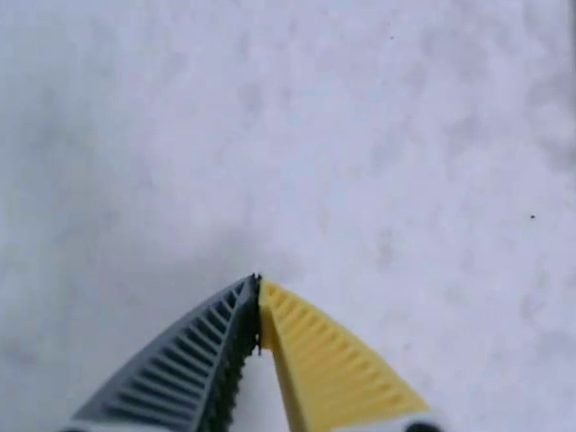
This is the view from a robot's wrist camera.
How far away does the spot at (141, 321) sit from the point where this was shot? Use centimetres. 14.6
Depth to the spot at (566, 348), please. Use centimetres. 12.9
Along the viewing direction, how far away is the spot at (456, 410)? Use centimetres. 13.0
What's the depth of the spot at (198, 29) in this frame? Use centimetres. 16.0
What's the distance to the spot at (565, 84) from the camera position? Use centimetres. 14.1
